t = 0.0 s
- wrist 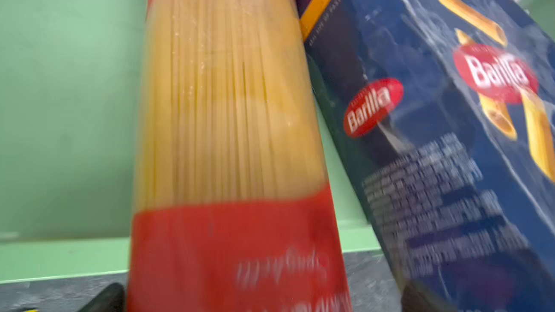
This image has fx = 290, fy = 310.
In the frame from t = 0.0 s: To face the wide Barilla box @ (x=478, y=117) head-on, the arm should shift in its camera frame up.
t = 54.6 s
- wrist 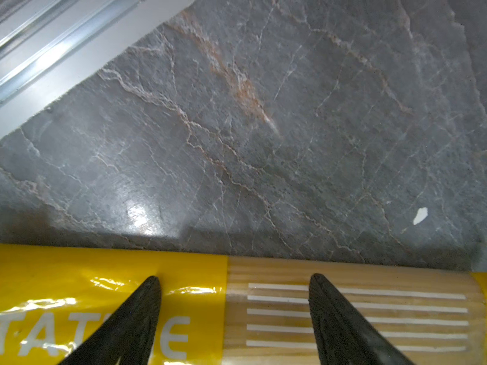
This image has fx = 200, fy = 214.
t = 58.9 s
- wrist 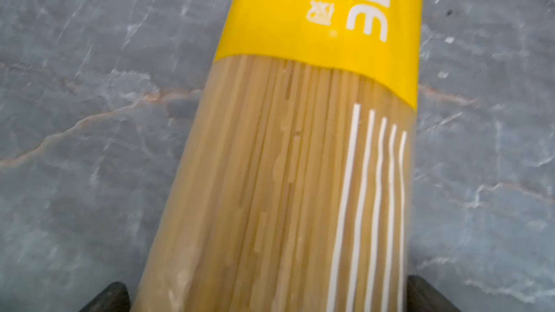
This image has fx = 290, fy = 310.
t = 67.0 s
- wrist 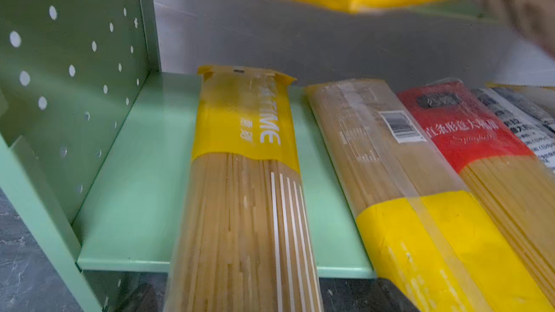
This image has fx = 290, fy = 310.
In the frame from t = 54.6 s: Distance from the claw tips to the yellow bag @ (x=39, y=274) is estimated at 0.088m.
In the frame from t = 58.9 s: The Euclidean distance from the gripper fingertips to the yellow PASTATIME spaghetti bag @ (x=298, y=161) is 0.047m.
